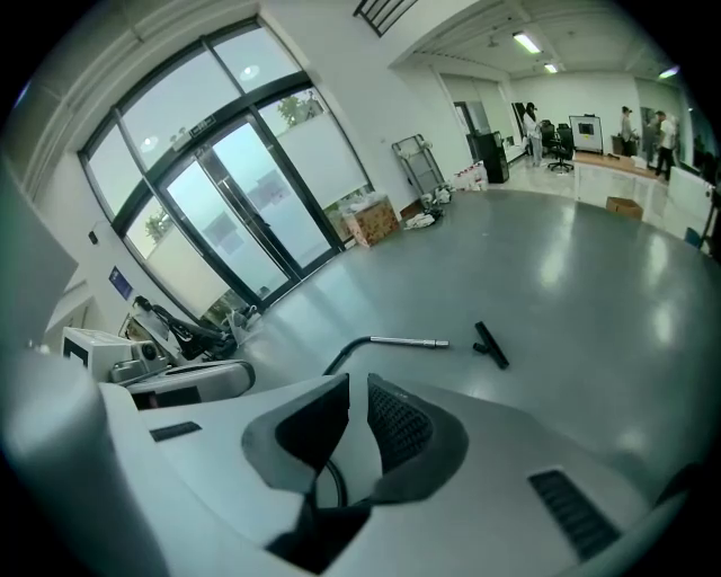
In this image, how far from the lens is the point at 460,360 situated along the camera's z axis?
747 millimetres

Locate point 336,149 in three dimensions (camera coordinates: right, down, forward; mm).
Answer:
(-326, -2018, 1998)

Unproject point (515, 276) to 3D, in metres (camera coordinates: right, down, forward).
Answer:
(1.030, -0.095, 0.887)

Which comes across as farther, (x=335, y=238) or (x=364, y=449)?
(x=335, y=238)

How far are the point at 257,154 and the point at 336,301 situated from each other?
2.121m

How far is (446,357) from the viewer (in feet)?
2.610

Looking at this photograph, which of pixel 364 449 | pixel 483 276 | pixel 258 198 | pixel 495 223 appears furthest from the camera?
pixel 258 198

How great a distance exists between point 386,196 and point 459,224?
3.356 ft

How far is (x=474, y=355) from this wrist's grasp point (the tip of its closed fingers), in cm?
88.9

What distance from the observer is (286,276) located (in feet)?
7.871

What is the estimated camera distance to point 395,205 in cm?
244.0

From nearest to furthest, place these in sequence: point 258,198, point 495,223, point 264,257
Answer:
point 495,223, point 258,198, point 264,257

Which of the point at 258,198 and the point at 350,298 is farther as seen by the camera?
the point at 258,198

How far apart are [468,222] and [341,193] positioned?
1.748 meters

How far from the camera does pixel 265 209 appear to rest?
1943 mm

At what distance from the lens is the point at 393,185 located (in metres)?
2.290

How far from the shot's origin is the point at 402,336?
103.1 cm

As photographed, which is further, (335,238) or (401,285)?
(335,238)

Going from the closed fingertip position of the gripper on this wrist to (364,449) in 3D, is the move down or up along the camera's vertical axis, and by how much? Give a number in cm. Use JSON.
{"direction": "down", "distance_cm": 69.3}

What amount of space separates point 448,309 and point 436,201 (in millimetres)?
2023

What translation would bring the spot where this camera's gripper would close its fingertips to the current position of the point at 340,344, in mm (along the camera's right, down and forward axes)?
(-130, 343, 1120)

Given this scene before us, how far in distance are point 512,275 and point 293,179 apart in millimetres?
2536

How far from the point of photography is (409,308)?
117.3 cm

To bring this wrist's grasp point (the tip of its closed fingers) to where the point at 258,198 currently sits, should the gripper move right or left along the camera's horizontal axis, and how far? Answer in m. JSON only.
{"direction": "left", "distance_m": 1.294}

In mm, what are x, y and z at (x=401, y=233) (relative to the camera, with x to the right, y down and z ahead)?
(561, -757, 2149)

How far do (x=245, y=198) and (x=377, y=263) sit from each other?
1.885 meters

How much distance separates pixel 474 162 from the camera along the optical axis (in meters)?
2.669
